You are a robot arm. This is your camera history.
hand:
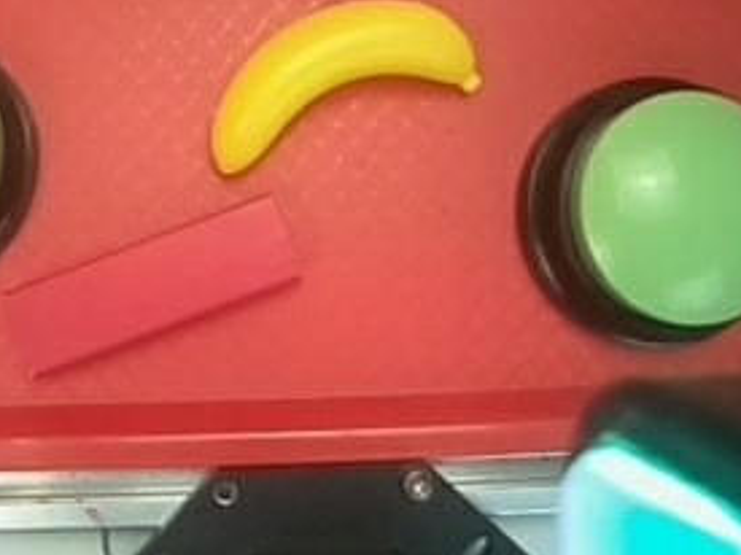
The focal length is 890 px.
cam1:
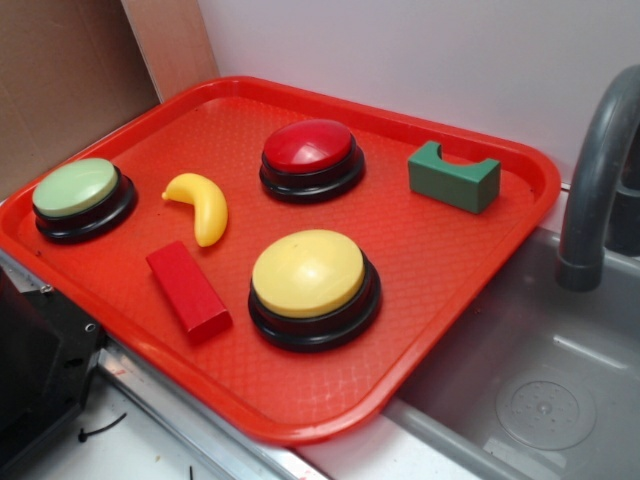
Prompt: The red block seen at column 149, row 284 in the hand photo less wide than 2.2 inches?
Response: yep

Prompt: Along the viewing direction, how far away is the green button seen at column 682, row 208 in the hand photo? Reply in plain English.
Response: The photo places the green button seen at column 682, row 208 in the hand photo at a depth of 10.1 inches.

